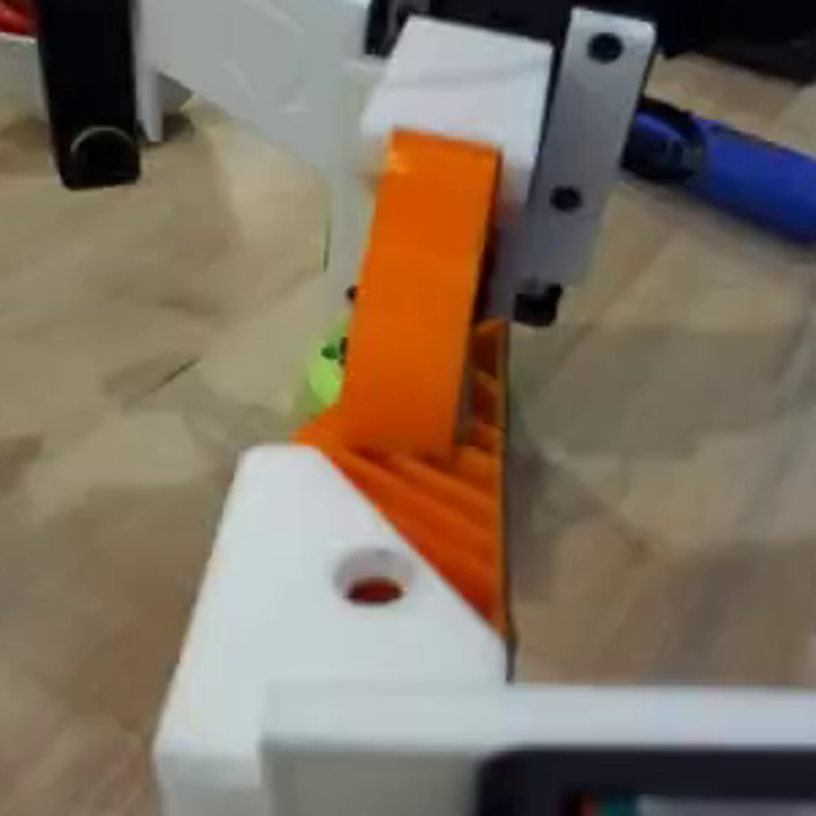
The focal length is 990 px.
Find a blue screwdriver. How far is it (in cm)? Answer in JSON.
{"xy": [762, 180], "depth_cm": 56.2}
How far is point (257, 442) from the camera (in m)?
0.40
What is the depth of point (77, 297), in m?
0.47
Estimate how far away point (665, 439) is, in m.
0.43
